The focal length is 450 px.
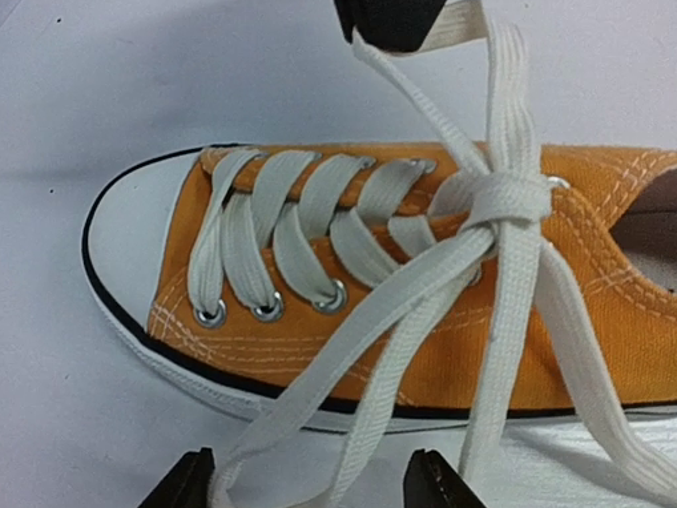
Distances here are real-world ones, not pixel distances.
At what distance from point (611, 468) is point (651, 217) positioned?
0.079 meters

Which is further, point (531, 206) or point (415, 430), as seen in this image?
point (415, 430)

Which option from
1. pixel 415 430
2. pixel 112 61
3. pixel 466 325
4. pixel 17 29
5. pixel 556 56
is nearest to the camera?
pixel 466 325

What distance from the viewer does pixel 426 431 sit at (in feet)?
0.434

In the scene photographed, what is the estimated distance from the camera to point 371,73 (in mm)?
197

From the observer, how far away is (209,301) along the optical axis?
0.117 m

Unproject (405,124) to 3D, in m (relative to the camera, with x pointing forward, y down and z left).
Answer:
(0.182, -0.054, -0.028)

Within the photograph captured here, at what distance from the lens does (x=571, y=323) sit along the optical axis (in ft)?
0.289

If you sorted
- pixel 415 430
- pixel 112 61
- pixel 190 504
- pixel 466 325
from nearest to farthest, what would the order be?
1. pixel 190 504
2. pixel 466 325
3. pixel 415 430
4. pixel 112 61

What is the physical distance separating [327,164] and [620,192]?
72 millimetres

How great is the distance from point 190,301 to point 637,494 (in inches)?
5.96

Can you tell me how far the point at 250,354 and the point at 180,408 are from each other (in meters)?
0.054

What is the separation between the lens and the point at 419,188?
101mm

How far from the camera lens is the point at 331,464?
0.438ft

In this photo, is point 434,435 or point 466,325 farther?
point 434,435

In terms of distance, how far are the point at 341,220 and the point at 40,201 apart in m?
0.192

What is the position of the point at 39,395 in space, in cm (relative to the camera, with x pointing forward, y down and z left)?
(16.2, 6.3, 13.0)

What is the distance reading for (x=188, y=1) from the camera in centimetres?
25.9

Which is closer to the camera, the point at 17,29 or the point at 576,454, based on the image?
the point at 576,454

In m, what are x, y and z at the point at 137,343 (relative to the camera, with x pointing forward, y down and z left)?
(0.127, 0.028, 0.061)

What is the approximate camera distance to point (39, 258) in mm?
193

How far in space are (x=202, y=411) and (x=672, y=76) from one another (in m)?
0.253

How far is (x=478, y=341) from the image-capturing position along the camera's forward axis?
4.09 inches
